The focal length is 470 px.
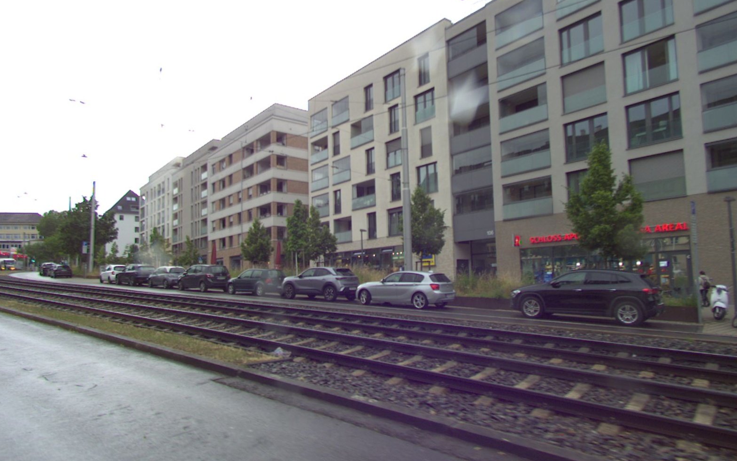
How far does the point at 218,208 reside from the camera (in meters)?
69.3

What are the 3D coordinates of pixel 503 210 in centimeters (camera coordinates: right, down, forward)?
(893, -130, 3155)

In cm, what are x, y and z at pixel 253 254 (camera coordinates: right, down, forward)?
(-1061, 219, 4267)

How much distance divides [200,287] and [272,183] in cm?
3110

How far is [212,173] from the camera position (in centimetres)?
7225

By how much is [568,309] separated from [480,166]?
2495 cm

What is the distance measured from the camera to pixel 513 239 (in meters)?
30.9

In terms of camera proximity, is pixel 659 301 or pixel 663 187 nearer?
pixel 659 301

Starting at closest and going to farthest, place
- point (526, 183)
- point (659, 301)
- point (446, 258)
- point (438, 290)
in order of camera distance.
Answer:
point (659, 301)
point (438, 290)
point (526, 183)
point (446, 258)

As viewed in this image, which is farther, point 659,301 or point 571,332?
point 659,301

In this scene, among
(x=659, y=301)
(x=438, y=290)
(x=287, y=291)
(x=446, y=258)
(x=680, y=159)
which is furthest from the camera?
(x=446, y=258)

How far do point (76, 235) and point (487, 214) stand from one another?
161ft

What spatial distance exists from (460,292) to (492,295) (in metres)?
1.63

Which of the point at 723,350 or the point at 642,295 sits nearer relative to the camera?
the point at 723,350

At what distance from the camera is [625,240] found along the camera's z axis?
1847 cm

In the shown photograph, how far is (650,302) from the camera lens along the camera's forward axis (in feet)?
44.0

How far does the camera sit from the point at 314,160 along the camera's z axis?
1942 inches

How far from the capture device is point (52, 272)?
49.9 m

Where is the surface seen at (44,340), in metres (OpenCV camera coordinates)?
(-6.02, 1.98, 8.37)

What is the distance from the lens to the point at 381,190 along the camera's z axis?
4104 centimetres

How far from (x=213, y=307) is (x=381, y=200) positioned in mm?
25367

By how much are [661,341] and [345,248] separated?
36.1 m

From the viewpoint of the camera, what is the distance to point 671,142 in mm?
24339
